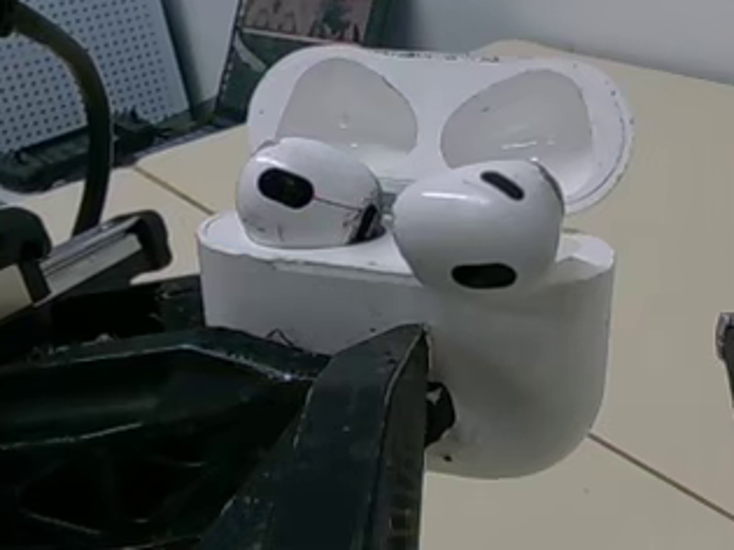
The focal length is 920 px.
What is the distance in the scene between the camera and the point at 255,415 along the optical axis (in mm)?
109

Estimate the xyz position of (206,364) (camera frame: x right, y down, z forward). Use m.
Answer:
(-0.019, 0.011, 0.114)

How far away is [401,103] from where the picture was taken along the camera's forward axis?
12.3cm

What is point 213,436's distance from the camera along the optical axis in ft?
0.363

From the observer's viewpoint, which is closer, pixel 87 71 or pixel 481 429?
pixel 481 429

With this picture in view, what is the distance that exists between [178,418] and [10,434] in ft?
0.069

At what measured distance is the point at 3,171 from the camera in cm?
99.6

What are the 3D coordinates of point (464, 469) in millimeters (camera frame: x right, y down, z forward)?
(13, 25, 119)

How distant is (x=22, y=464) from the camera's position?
0.116 meters

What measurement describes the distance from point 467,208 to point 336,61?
34mm

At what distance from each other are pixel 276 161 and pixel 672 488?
253 mm

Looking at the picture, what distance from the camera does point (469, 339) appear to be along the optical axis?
11.0 centimetres

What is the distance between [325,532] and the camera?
6.5 cm

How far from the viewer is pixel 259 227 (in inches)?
4.66

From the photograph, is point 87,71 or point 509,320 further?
point 87,71

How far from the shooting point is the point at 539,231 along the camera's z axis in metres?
0.099

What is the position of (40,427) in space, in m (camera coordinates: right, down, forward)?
(-0.038, 0.018, 0.115)

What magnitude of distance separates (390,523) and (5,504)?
66mm
